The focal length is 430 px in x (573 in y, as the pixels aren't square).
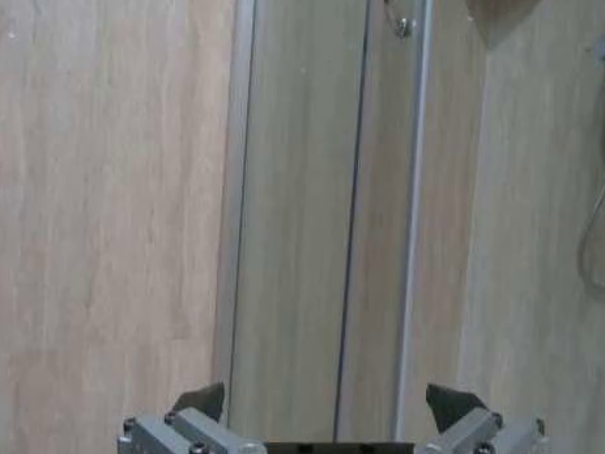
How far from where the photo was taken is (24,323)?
0.727 meters

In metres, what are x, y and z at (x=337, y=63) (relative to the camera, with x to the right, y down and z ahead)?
(0.053, -0.186, 0.652)

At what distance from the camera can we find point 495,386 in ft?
4.140

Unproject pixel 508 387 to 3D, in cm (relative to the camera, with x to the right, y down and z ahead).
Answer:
(61.0, 35.6, 122.9)

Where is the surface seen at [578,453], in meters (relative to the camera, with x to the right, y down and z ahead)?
(0.717, 0.441, 1.071)

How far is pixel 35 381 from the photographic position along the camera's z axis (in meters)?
0.740

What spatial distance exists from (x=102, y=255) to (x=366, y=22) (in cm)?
55.9

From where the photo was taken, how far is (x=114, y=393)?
0.811 m

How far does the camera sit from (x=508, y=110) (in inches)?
51.60

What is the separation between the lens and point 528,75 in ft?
4.172

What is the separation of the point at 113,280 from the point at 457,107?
104.9cm

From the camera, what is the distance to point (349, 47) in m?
0.634

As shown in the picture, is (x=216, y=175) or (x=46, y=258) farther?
(x=216, y=175)

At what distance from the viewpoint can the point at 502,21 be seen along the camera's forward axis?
1.352m

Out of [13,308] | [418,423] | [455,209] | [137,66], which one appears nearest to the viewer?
[13,308]

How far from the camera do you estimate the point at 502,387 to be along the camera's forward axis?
4.080ft

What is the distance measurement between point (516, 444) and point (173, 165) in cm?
79.8

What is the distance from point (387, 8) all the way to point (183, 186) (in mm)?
484

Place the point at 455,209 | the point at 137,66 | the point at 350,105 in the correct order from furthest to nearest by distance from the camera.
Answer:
1. the point at 455,209
2. the point at 137,66
3. the point at 350,105

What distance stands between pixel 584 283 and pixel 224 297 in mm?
927

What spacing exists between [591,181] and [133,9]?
113.2 centimetres

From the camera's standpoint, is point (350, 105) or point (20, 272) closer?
point (350, 105)
